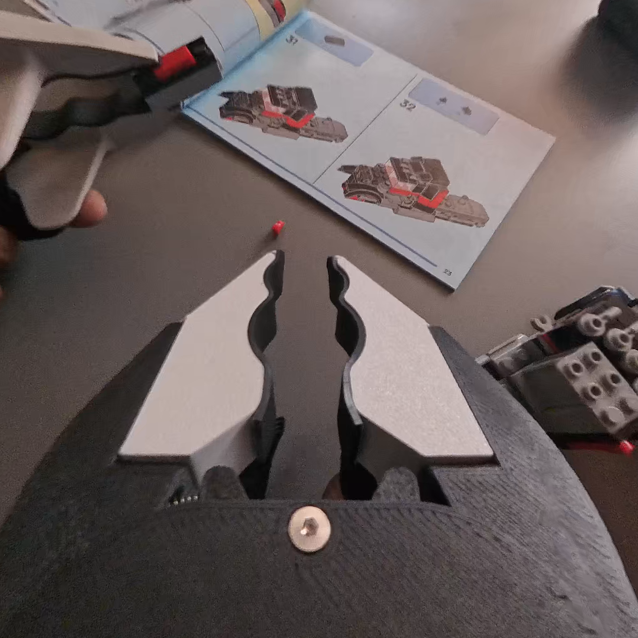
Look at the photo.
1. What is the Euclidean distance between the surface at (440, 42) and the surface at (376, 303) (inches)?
9.4 in.
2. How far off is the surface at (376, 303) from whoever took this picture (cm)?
10.5 cm.
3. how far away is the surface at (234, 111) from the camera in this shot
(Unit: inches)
8.1 in.
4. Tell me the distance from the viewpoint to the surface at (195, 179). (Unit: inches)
7.6 in.
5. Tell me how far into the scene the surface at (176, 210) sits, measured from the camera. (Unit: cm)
18.7 cm.
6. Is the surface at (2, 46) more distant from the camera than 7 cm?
Yep.
